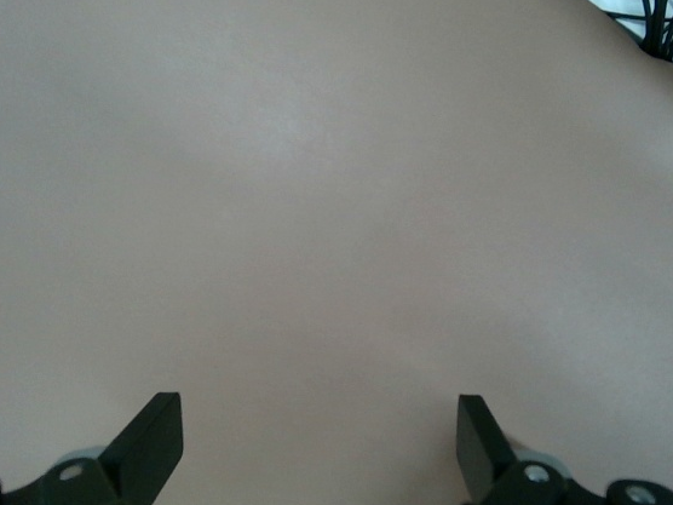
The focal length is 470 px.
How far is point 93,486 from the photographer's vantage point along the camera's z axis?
0.103 m

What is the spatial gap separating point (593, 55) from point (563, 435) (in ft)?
1.370

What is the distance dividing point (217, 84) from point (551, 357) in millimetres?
486

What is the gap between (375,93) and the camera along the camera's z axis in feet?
1.695

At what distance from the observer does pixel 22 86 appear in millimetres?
561

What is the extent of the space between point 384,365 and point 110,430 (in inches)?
13.46

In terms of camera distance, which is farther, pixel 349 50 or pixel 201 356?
pixel 201 356

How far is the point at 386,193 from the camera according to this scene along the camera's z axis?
1.713 feet

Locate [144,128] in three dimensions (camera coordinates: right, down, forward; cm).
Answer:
(-22.4, -14.4, 54.8)

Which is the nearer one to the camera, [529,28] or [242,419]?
[529,28]

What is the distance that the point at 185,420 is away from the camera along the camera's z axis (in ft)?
1.854

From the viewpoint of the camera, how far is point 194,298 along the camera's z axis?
55.4cm

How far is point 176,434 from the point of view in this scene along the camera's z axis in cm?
15.6

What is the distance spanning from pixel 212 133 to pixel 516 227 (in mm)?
358

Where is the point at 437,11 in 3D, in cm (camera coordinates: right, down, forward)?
(11.1, -26.4, 50.4)

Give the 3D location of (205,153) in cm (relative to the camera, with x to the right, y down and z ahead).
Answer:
(-15.1, -11.5, 54.2)

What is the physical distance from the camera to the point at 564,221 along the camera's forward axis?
1.650ft

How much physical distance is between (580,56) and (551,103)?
0.058 metres

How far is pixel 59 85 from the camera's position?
55.6 centimetres

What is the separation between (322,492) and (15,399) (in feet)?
1.292
